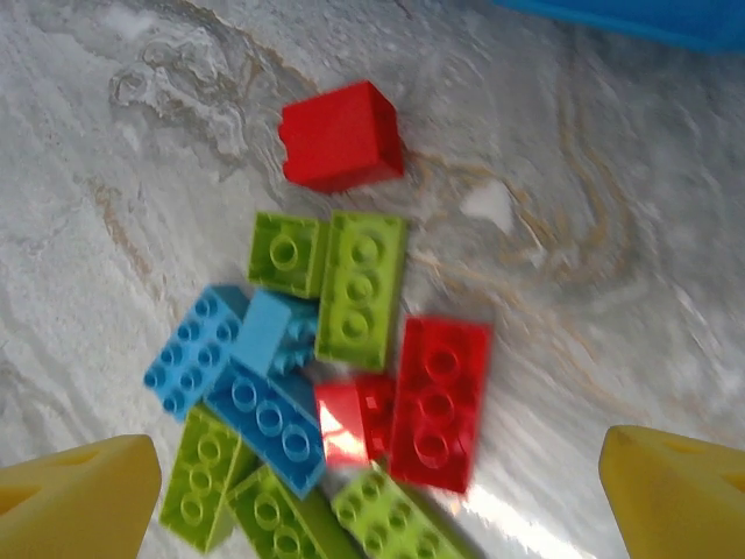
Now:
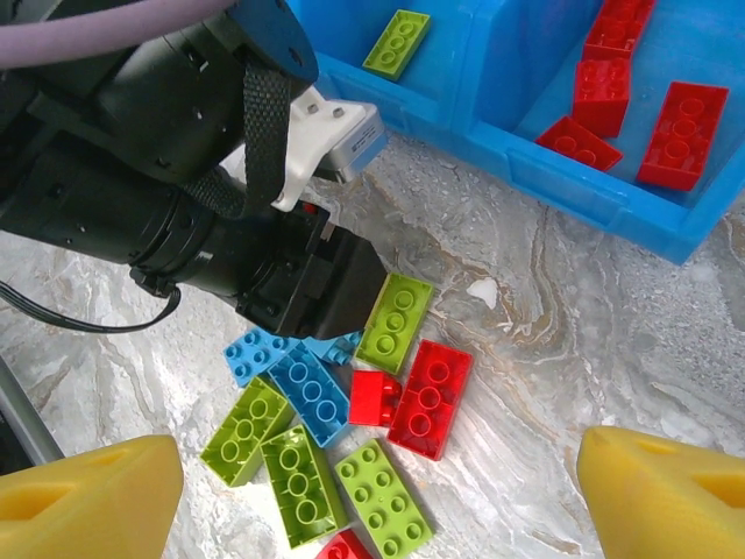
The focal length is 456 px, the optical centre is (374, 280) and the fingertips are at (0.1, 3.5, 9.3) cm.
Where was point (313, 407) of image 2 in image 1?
[277, 440]
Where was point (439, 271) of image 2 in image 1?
[411, 188]
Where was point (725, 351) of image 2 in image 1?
out of view
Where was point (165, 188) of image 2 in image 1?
out of view
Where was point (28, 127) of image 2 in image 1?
out of view
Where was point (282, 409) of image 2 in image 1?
[238, 446]
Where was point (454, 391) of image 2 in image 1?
[473, 383]
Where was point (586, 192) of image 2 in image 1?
out of view
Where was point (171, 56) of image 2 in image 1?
out of view
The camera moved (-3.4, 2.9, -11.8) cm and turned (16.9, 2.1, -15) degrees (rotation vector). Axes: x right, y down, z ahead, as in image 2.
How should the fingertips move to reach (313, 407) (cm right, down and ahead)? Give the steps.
Match in image 1: (277, 440)
Lens distortion: small
Corrected for the turn = (277, 440) rotated by (-16.9, -2.1, 15) degrees = (178, 574)
Parallax in y = 574 - 407 = 167 px
Pixels from centre = 574 - 280 = 294 px
Depth = (focal length × move down - pixels from centre × move ahead) / parallax = (456 × 2.9 - 294 × (-11.8)) / 167 = (1322.4 - (-3469.2)) / 167 = 4791.6 / 167 = 28.7 cm
Right of the camera = (x - centre x) × depth / focal length = (313 - 374) × 28.7 / 456 = -3.8 cm
Down from the camera = (y - centre y) × depth / focal length = (407 - 280) × 28.7 / 456 = 8.0 cm
Offset = (right, down, depth) - fingertips = (-3.8, 8.0, 28.7) - (0.1, 3.5, 9.3) = (-3.9, 4.5, 19.4) cm
Would closing now pinch that exact spot? no
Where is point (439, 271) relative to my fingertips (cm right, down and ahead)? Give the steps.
Match in image 1: (411, 188)
Lens distortion: small
Corrected for the turn = (411, 188) rotated by (-16.9, -2.1, 15) degrees = (399, 333)
Parallax in y = 333 - 271 = 62 px
Pixels from centre = 333 - 280 = 53 px
Depth = (focal length × move down - pixels from centre × move ahead) / parallax = (456 × 2.9 - 53 × (-11.8)) / 62 = (1322.4 - (-625.4)) / 62 = 1947.8 / 62 = 31.4 cm
Right of the camera = (x - centre x) × depth / focal length = (439 - 374) × 31.4 / 456 = 4.5 cm
Down from the camera = (y - centre y) × depth / focal length = (271 - 280) × 31.4 / 456 = -0.6 cm
Offset = (right, down, depth) - fingertips = (4.5, -0.6, 31.4) - (0.1, 3.5, 9.3) = (4.4, -4.1, 22.1) cm
Would closing now pinch that exact spot? no
